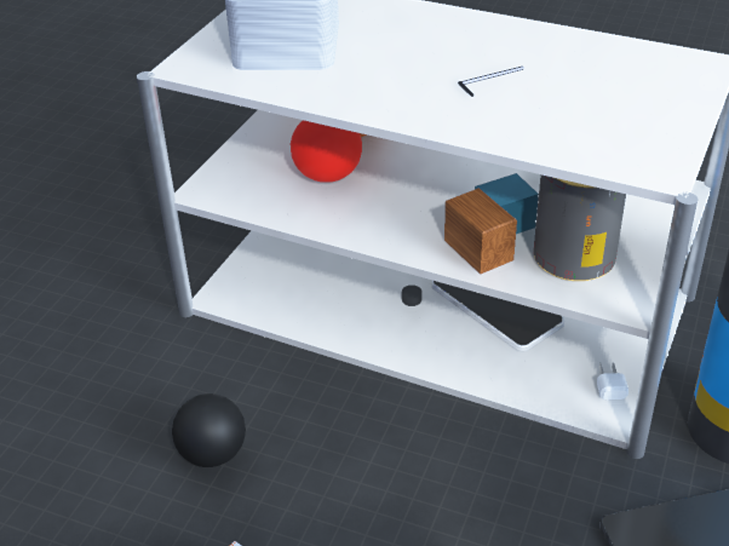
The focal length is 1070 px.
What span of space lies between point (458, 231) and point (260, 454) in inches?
10.93

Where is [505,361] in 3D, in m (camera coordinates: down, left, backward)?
(0.089, -0.142, -1.072)

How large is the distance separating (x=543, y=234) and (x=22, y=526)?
52.5 cm

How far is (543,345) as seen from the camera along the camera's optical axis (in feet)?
3.568

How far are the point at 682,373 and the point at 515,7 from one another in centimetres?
81.4

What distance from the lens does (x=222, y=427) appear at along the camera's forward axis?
37.44 inches

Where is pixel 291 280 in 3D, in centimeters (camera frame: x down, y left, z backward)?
(0.8, 8.1, -117.6)

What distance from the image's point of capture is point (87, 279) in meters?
1.200

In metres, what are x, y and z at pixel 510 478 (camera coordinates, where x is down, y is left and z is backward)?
(0.186, -0.132, -0.971)

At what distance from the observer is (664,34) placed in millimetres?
1604

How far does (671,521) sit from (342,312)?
1.298 feet

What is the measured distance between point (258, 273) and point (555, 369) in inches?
13.61

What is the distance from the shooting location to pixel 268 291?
45.77 inches

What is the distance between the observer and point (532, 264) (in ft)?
3.171

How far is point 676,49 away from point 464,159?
0.238 metres

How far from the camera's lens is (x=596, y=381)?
104.7cm

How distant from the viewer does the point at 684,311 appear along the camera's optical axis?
1.134 m

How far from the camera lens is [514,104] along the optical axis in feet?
2.986
